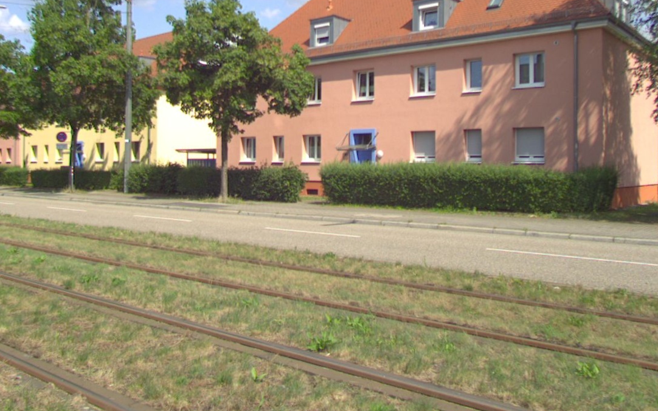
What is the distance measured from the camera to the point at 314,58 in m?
29.6

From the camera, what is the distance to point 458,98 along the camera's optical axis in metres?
25.3

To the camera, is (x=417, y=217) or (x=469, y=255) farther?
(x=417, y=217)

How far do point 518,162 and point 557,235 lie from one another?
30.5 ft

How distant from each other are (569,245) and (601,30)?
11228 millimetres

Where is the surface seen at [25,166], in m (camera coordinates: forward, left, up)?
(50.22, 26.06, 3.14)

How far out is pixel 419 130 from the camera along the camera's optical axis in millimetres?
26392

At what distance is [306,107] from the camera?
25.5 m

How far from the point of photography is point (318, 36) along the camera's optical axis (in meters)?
30.5

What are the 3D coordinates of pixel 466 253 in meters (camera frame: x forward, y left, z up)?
(11.85, -2.58, -0.86)

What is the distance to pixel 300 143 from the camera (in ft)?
100

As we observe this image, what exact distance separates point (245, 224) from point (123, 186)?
56.2ft

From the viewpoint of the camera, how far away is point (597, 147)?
22218 millimetres

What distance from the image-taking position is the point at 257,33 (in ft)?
80.0

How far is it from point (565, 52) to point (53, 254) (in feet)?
63.2

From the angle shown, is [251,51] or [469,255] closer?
[469,255]

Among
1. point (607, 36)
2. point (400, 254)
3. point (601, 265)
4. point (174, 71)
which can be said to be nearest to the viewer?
point (601, 265)

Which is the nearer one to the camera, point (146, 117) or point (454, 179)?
point (454, 179)

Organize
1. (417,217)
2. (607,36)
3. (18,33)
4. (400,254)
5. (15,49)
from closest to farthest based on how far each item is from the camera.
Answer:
(400,254) < (417,217) < (607,36) < (18,33) < (15,49)

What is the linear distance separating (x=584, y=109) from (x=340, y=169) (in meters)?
9.10

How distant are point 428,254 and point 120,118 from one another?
88.3 ft

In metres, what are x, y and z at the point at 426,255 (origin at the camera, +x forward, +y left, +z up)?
(11.40, -1.77, -0.88)

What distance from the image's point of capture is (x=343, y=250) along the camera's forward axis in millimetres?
11991
